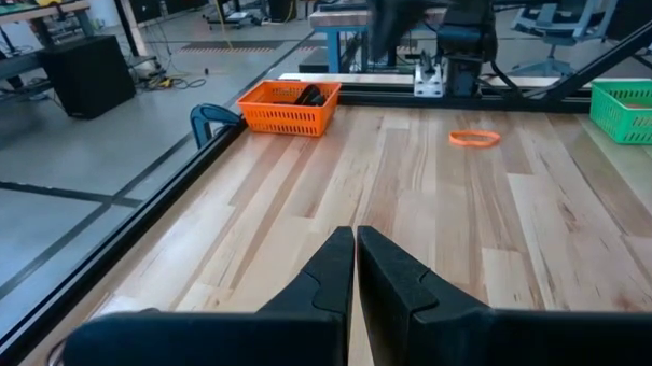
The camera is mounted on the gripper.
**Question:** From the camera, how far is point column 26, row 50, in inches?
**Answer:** 127.3

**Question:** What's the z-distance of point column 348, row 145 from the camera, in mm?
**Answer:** 538

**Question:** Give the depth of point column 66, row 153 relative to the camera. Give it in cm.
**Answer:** 249.5

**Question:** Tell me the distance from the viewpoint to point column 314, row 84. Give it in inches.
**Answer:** 24.5

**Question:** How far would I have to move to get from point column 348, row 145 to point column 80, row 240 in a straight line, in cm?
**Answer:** 173.4

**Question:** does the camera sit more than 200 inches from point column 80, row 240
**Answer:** no

